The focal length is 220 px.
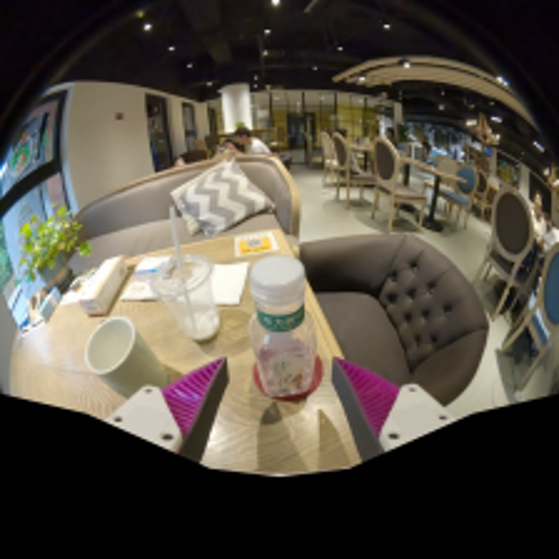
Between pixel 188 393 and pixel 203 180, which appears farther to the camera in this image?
pixel 203 180

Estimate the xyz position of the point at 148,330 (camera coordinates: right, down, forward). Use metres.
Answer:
(-0.228, 0.090, 0.322)

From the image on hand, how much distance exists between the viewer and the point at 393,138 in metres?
3.050

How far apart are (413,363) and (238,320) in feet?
1.599

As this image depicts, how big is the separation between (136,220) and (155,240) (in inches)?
16.64

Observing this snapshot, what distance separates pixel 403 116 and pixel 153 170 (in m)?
6.886

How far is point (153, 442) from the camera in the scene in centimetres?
5.3

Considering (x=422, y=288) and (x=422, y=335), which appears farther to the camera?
(x=422, y=288)

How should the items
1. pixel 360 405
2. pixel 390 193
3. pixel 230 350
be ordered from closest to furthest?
1. pixel 360 405
2. pixel 230 350
3. pixel 390 193

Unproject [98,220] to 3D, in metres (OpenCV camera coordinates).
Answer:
(-1.392, -0.445, 1.175)

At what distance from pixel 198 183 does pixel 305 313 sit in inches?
47.73

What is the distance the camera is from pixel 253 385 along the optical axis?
247 mm

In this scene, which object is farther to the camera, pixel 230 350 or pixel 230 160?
pixel 230 160

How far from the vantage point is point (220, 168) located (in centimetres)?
115.1

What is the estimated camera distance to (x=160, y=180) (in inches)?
47.19

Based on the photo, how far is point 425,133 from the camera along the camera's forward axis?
14.643ft

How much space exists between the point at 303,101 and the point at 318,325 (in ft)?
21.114

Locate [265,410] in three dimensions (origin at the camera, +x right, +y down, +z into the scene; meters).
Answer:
(-0.016, 0.152, 0.219)

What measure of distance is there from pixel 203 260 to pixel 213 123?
21.920ft

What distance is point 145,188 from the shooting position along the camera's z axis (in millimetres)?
1182

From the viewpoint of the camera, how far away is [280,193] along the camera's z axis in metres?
1.070

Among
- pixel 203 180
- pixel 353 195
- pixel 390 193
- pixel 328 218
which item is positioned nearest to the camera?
pixel 203 180

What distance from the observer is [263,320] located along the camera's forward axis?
0.169 meters
